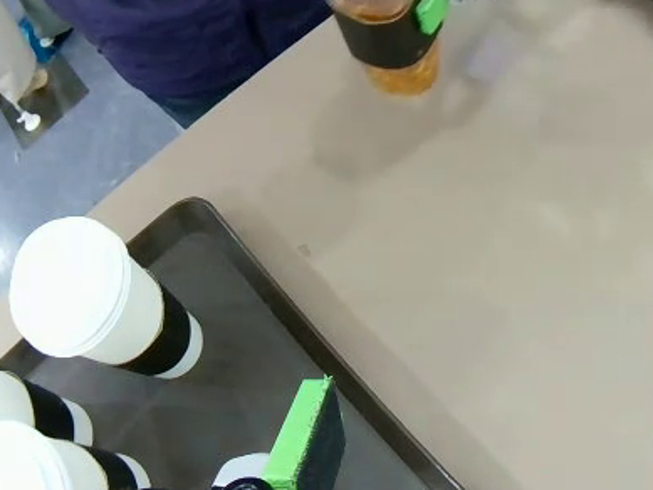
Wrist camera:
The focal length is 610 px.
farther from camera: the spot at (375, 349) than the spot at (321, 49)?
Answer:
no
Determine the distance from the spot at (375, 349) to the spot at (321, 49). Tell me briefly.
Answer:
~31.2cm
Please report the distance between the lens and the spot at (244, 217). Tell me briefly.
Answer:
About 54.7cm.
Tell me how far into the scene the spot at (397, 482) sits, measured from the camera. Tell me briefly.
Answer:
Approximately 43.5cm.
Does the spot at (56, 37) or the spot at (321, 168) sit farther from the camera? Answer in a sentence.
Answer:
The spot at (56, 37) is farther.
